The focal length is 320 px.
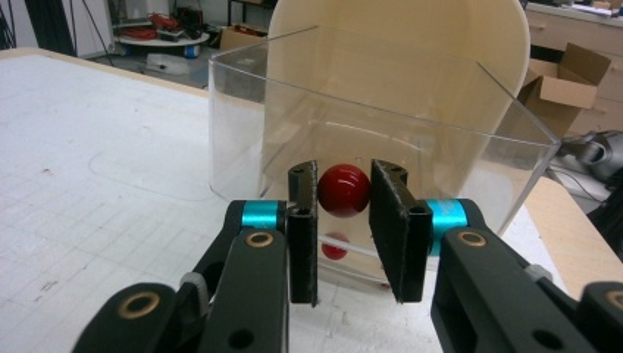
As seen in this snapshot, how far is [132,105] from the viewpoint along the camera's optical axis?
1.439 feet

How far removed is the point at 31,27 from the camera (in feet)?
3.738

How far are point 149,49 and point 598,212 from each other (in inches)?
108.88

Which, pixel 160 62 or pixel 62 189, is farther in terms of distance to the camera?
pixel 160 62

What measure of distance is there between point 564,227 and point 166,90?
577 mm

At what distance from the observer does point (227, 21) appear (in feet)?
9.520

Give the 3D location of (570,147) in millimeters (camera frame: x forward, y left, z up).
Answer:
(2018, -1655, 180)

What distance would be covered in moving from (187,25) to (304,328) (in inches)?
109.79

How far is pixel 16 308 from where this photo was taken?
0.193 meters

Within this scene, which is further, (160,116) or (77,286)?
(160,116)

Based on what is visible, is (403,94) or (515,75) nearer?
(515,75)

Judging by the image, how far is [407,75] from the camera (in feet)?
0.956

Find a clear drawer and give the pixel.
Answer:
(382, 124)

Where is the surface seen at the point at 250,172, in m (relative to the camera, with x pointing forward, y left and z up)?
(0.153, 0.029, 0.002)

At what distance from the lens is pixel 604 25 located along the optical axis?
1960 mm

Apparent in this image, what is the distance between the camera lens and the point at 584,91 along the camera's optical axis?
1.555 metres

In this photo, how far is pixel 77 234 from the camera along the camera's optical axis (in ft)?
0.801

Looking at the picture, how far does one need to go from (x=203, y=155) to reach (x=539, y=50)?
2545mm
